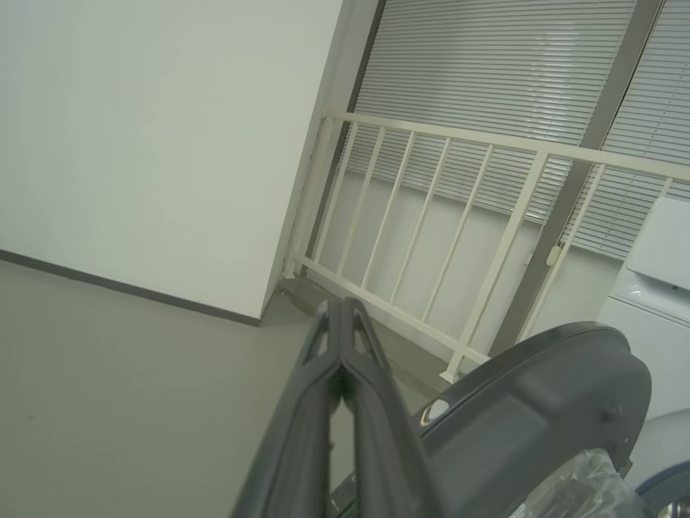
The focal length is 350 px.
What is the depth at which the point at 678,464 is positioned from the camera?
38.3 cm

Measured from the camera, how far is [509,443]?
17.1cm

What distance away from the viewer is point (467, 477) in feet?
0.533

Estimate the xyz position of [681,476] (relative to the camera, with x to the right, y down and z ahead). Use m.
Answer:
(0.379, 0.245, 0.381)

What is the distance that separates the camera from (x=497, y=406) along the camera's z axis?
17.9cm

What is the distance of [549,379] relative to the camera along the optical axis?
188 millimetres

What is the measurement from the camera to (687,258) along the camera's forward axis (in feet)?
1.251

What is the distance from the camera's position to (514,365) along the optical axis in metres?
0.191

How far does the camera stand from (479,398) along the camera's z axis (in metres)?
0.179

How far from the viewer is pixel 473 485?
161mm
